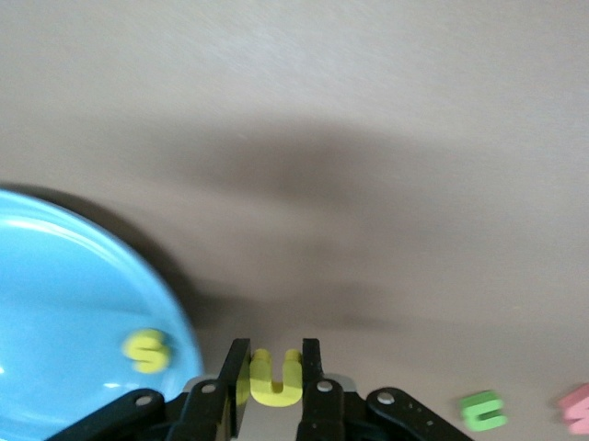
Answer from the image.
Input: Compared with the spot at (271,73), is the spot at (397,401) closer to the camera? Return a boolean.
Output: True
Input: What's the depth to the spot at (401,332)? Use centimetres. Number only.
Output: 21.1
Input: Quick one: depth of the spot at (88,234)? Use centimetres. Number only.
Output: 17.0
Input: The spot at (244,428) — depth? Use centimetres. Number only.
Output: 23.4
